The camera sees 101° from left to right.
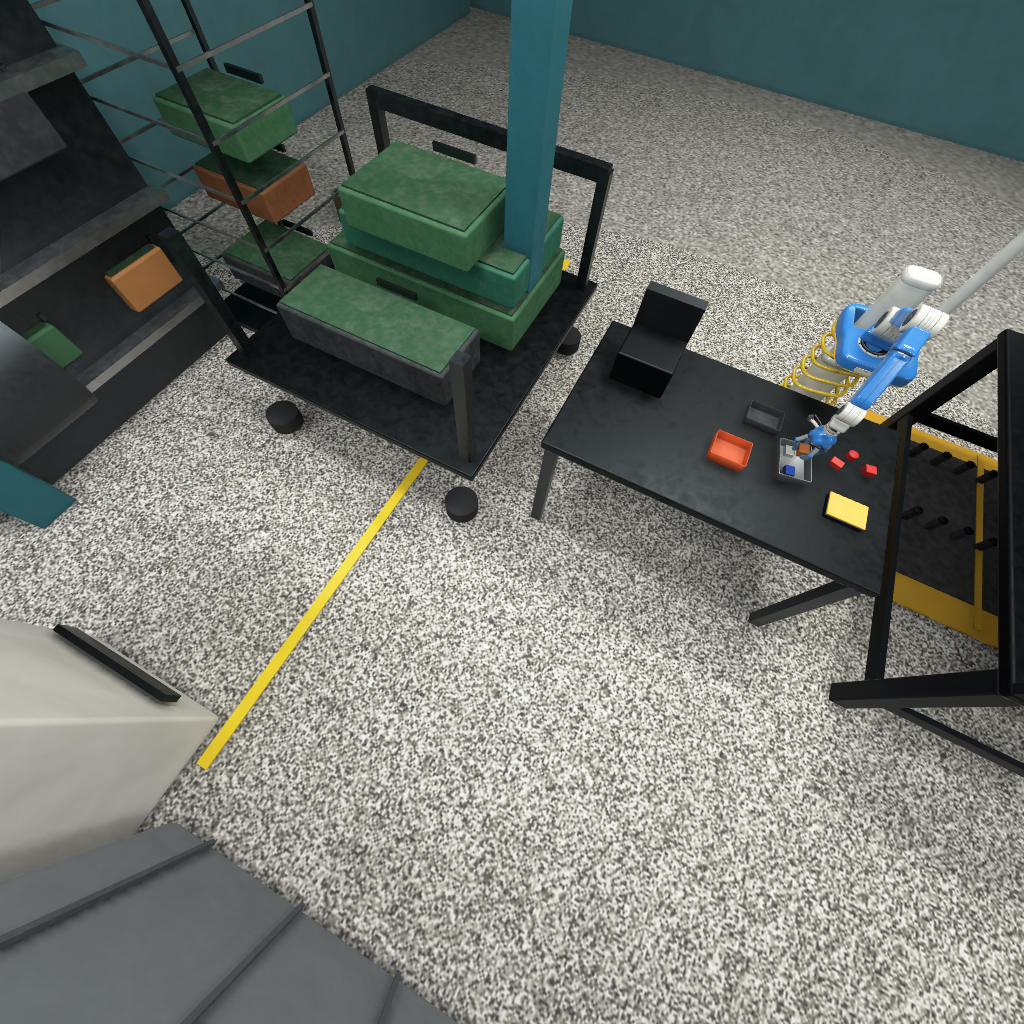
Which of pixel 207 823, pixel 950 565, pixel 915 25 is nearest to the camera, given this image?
pixel 207 823

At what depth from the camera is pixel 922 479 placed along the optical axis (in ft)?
9.510

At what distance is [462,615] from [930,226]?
19.512 feet

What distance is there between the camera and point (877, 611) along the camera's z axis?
7.388 ft

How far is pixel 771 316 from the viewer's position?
356.8 cm

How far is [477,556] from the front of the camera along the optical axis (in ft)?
8.319

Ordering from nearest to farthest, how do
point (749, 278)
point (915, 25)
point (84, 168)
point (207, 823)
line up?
point (207, 823) < point (84, 168) < point (749, 278) < point (915, 25)

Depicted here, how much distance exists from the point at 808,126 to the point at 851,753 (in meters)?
6.695

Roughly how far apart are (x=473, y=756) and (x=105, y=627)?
207.2 cm

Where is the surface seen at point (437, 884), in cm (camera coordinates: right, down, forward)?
(-32.9, 164.7, 187.6)

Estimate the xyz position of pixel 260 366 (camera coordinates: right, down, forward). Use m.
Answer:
(-1.368, -0.792, 2.308)

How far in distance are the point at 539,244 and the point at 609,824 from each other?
2839mm

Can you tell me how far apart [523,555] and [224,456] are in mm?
2033

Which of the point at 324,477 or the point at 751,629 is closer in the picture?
the point at 751,629

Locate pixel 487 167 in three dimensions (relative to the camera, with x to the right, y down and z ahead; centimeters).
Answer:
(-24.9, -350.5, 431.6)

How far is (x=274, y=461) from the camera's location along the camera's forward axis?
108.03 inches

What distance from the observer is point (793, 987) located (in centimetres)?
178.9

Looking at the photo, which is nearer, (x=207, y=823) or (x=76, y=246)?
(x=207, y=823)

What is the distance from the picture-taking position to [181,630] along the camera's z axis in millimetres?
2276

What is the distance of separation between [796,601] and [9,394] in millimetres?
4044

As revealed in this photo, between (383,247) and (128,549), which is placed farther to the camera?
(128,549)

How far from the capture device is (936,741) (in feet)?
7.298

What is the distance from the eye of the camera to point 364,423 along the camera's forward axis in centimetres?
218.2
